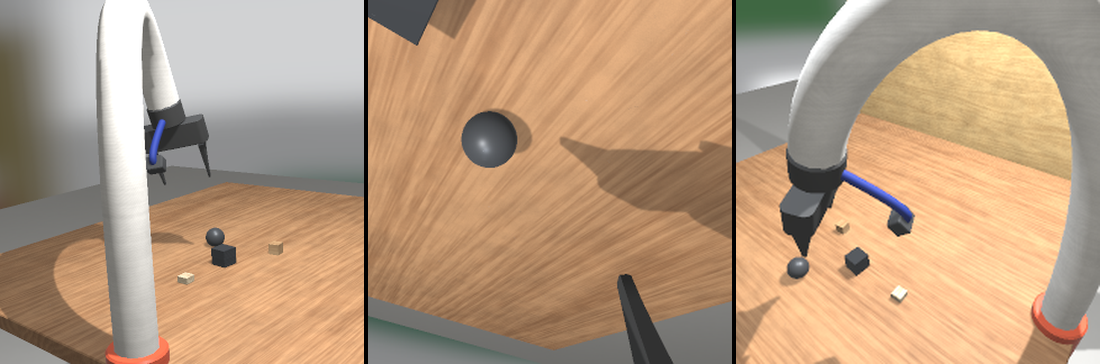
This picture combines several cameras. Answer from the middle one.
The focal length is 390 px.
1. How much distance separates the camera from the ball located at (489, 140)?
Approximately 0.275 m.
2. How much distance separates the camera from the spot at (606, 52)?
Approximately 0.255 m.
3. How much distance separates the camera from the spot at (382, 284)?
Approximately 0.636 m.
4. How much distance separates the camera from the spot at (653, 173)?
Approximately 0.344 m.
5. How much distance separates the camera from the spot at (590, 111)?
Approximately 0.295 m.
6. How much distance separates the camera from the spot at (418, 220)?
Approximately 0.447 m.
